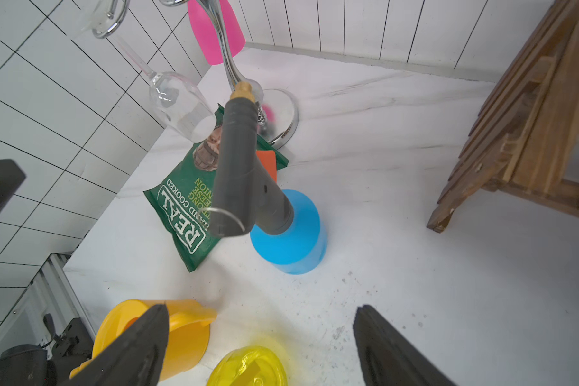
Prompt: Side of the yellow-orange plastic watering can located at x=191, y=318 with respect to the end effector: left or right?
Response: left

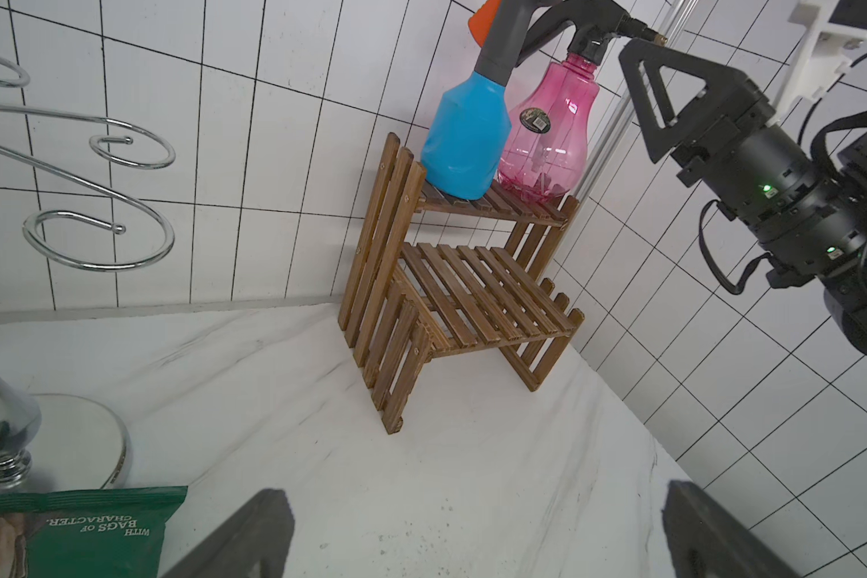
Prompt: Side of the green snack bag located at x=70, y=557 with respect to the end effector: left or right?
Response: left

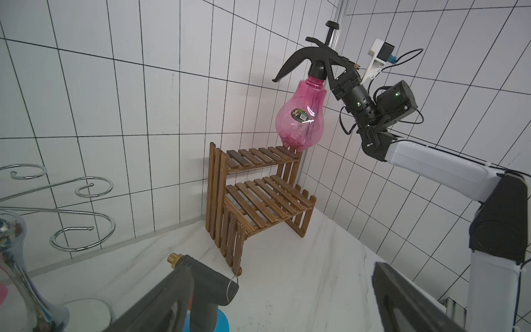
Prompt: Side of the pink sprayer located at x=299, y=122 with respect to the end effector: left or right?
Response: right

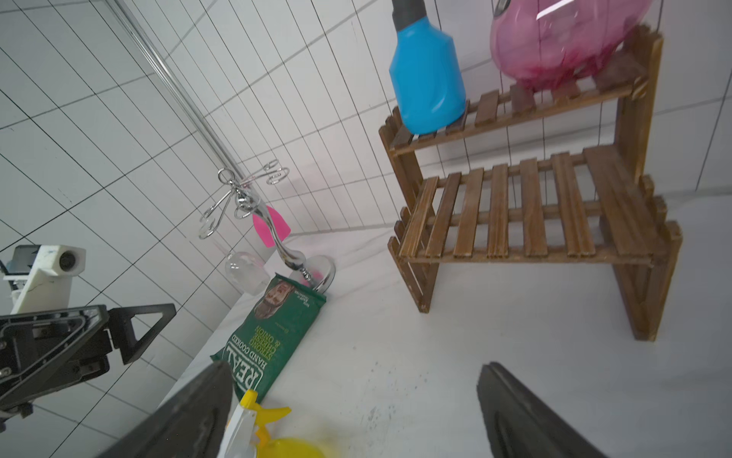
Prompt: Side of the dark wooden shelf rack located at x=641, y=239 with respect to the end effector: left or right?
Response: right

